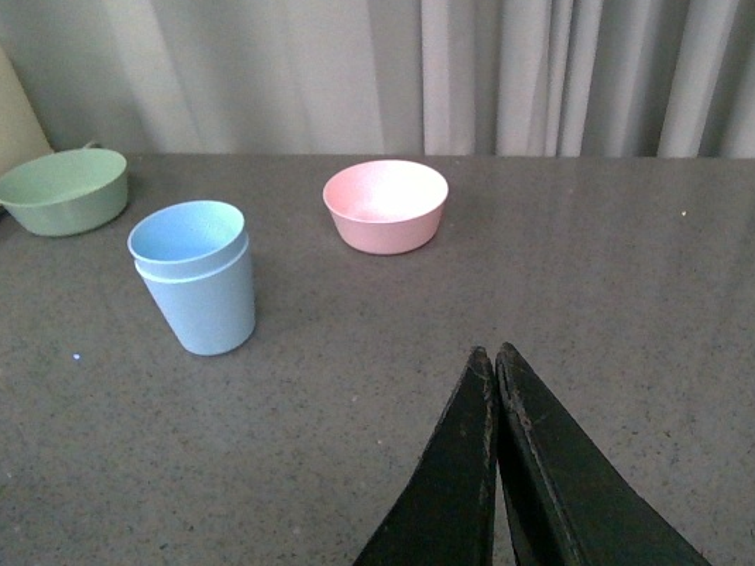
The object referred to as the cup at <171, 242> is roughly 115 mm long.
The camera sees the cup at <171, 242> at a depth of 417 mm.
